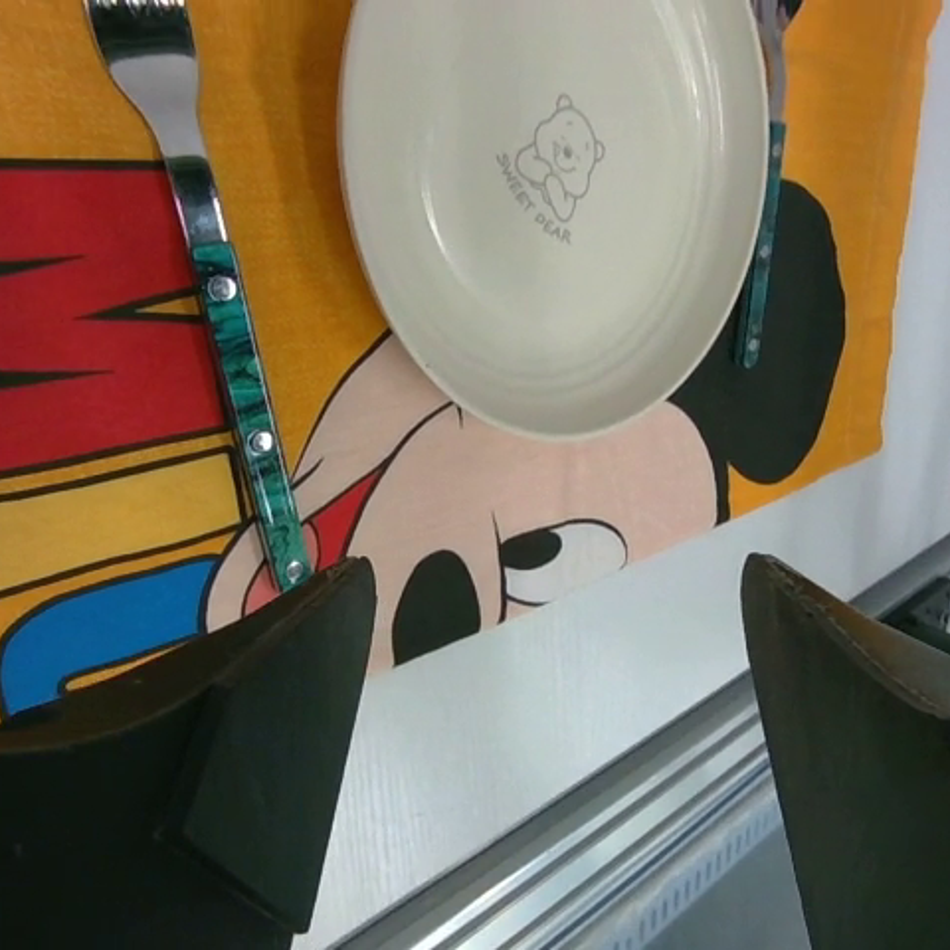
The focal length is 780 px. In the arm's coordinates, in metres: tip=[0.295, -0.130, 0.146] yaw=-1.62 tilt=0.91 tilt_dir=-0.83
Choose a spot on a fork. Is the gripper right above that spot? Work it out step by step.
Fork: pixel (141, 38)
Spot straight below the gripper: (287, 458)
Error right in the picture ~ -0.028 m
Error up in the picture ~ 0.114 m
Picture right, in the arm's axes = (cos(yaw), sin(yaw)) = (cos(-1.62), sin(-1.62)) = (-0.049, -0.999)
Picture up, in the arm's axes = (-sin(yaw), cos(yaw)) = (0.999, -0.049)
Move = error right * picture right + error up * picture up = -0.028 * (-0.049, -0.999) + 0.114 * (0.999, -0.049) = (0.115, 0.022) m
New position = tip + move = (0.295, -0.130) + (0.115, 0.022) = (0.410, -0.108) m
Length of the move = sqrt(0.115**2 + 0.022**2) = 0.117 m
Lined up (within 0.02 m)? 0.117 >= 0.02, so no
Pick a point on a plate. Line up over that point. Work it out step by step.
Plate: pixel (551, 159)
Spot straight below the gripper: (287, 458)
Error right in the picture ~ 0.109 m
Error up in the picture ~ 0.093 m
Picture right, in the arm's axes = (cos(yaw), sin(yaw)) = (cos(-1.62), sin(-1.62)) = (-0.049, -0.999)
Picture up, in the arm's axes = (-sin(yaw), cos(yaw)) = (0.999, -0.049)
Move = error right * picture right + error up * picture up = 0.109 * (-0.049, -0.999) + 0.093 * (0.999, -0.049) = (0.088, -0.113) m
New position = tip + move = (0.295, -0.130) + (0.088, -0.113) = (0.383, -0.243) m
Length of the move = sqrt(0.088**2 + (-0.113)**2) = 0.143 m
Lined up to begin with (within 0.02 m)? 0.143 >= 0.02, so no
